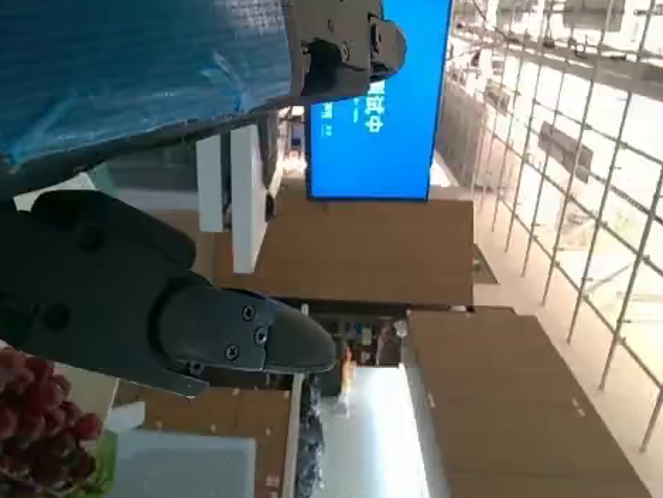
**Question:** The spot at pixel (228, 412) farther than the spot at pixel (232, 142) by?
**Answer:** ~1.44 m

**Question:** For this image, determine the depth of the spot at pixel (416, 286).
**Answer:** ~3.78 m

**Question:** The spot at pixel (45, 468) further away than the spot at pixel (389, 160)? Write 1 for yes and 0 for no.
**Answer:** 0

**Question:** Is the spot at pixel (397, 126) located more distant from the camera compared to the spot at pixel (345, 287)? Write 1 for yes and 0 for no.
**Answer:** 0

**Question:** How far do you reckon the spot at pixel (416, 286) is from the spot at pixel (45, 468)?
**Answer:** ~3.57 m

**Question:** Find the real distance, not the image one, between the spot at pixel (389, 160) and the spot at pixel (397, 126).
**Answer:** ~0.10 m

